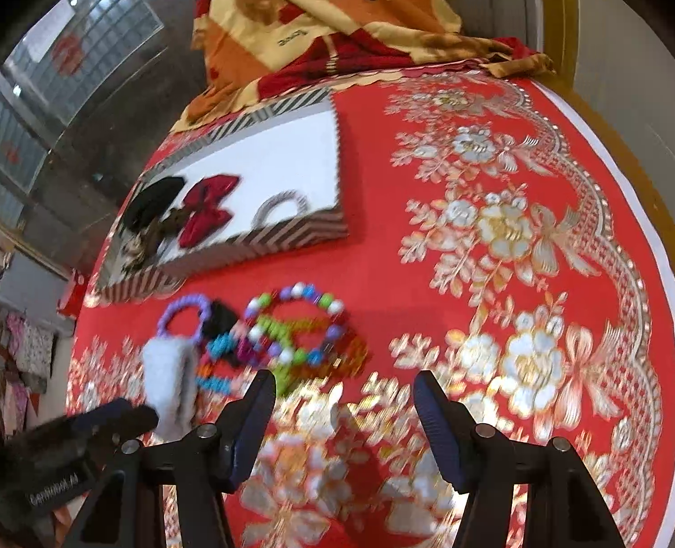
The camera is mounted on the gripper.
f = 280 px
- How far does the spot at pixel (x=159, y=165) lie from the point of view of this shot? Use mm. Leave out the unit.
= 357
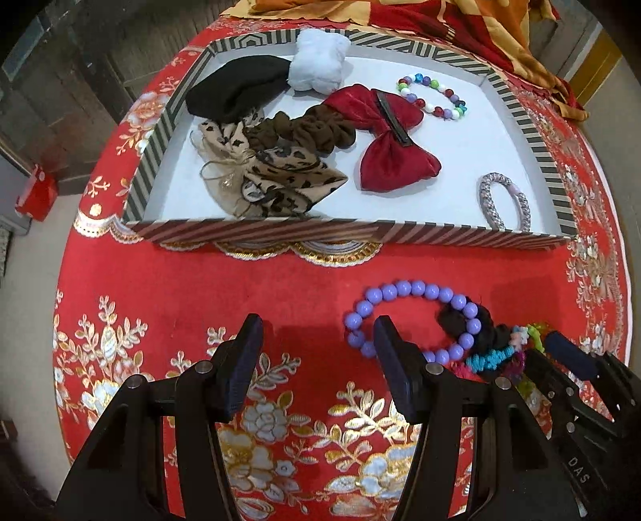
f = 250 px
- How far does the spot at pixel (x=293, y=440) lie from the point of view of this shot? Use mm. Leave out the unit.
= 116
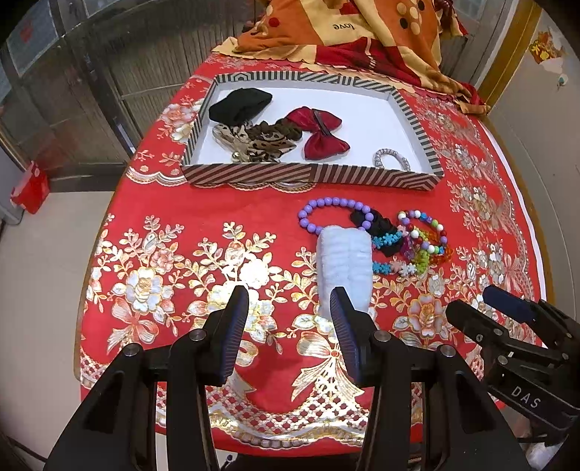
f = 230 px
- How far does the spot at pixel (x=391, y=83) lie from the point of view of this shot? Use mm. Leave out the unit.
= 410
